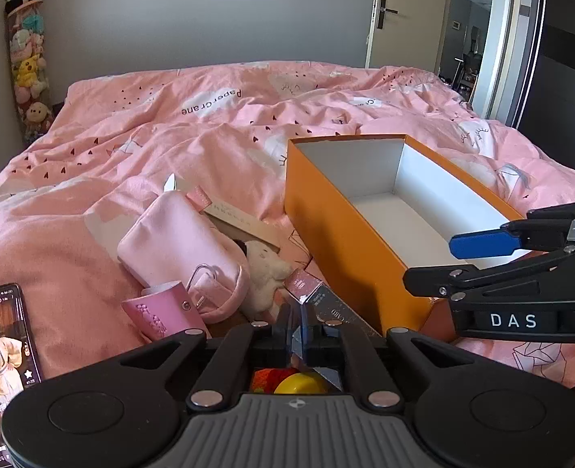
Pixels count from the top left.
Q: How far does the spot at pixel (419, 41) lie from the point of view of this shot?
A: ~194.5 centimeters.
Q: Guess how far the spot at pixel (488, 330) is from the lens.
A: ~9.6 centimeters.
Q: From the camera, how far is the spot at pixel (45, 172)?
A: ~43.8 centimeters.
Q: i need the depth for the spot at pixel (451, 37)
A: ~366.1 centimeters.
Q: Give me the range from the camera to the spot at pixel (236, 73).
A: ~81.7 centimeters.
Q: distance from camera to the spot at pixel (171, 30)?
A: ~154.0 centimeters.
